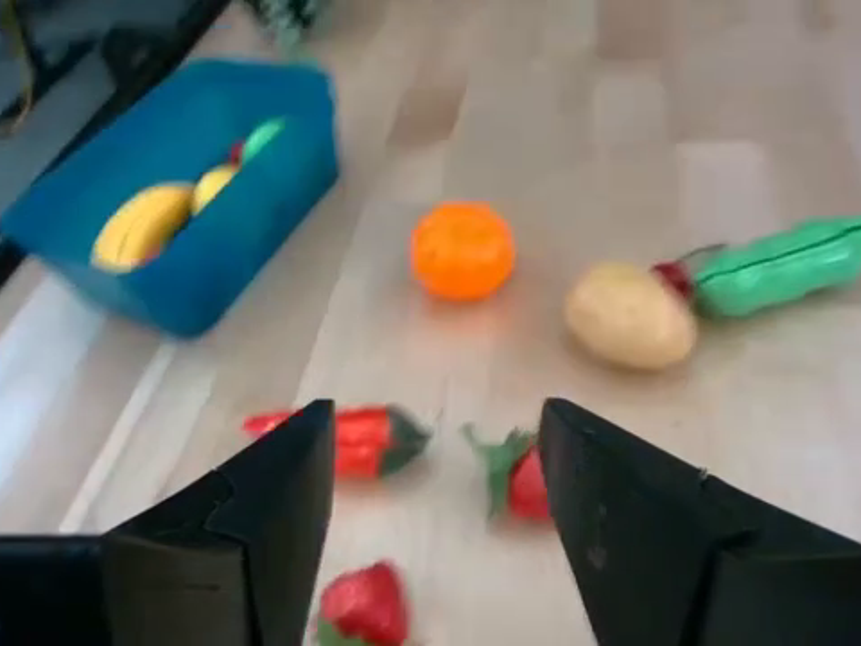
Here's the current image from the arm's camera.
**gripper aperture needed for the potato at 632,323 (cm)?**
Approximately 5.5 cm.

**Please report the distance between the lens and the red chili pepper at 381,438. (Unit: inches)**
Approximately 9.3 in.

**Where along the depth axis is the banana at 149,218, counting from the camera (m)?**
Approximately 0.360 m.

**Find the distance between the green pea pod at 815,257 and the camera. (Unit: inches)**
Approximately 10.0 in.

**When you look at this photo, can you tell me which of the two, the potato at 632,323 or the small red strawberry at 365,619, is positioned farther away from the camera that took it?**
The potato.

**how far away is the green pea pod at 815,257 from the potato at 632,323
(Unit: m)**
Approximately 0.091 m.

